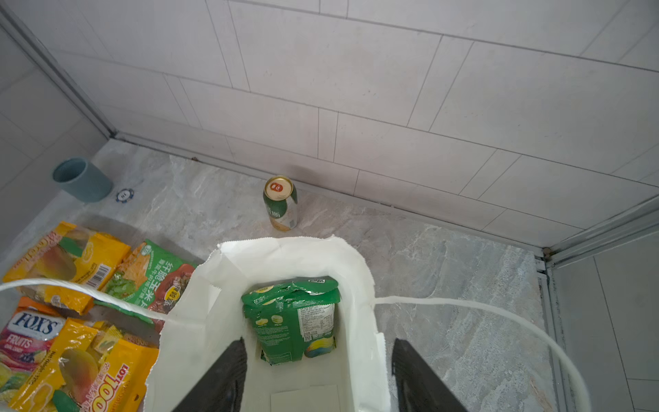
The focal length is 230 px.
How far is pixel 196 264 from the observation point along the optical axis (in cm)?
48.8

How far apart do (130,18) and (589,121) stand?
0.712 meters

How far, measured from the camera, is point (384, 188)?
542 mm

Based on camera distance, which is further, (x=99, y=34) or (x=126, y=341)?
(x=99, y=34)

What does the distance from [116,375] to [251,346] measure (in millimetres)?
200

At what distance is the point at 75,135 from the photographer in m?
0.619

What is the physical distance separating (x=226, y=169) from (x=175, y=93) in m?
0.183

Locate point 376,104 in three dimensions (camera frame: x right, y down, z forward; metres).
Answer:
(0.098, -0.183, 0.385)

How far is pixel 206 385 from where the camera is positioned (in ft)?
0.230

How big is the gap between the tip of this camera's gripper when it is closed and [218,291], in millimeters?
188

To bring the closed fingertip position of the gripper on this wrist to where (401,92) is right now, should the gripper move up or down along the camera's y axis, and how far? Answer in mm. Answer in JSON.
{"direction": "up", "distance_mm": 237}

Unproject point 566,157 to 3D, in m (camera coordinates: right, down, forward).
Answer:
(0.384, -0.094, 0.356)

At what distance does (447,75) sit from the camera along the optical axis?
0.318 meters

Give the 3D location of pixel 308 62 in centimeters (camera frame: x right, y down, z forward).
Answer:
(-1.5, -23.5, 36.2)

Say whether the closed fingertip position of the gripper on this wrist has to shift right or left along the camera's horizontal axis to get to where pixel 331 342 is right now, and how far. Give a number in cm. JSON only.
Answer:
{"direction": "right", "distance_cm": 2.5}

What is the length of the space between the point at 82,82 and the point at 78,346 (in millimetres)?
570

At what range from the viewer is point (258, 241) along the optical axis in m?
0.239

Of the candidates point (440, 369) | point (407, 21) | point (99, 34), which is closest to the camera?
point (407, 21)

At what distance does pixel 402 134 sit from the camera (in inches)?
16.29

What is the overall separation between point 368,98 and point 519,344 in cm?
49.5

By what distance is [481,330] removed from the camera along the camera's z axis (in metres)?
0.434

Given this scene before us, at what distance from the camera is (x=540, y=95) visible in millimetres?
303

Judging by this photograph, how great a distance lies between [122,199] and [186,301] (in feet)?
1.662

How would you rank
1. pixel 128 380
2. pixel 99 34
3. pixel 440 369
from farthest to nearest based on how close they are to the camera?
pixel 99 34, pixel 440 369, pixel 128 380

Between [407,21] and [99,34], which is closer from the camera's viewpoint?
[407,21]

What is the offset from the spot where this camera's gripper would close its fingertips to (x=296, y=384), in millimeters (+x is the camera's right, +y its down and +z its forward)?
(-35, 206, 298)
